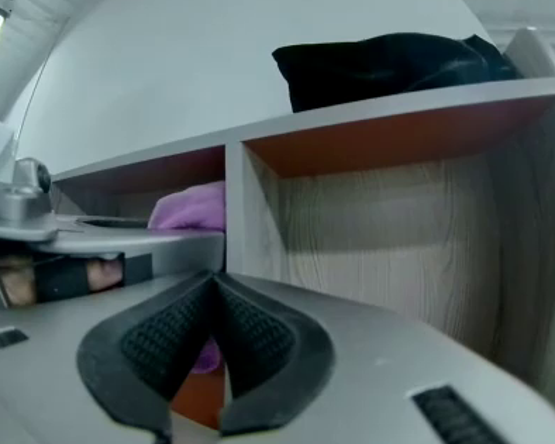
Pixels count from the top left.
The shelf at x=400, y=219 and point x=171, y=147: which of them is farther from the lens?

That's the shelf at x=400, y=219.

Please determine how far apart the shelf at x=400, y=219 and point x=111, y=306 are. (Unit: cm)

I get 25.4cm.

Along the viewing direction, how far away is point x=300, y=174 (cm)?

Approximately 23.5cm.

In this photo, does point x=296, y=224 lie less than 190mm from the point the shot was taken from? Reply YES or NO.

NO

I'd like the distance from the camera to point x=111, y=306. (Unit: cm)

Around 6.2cm.

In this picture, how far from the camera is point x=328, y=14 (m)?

The depth is 0.239m.

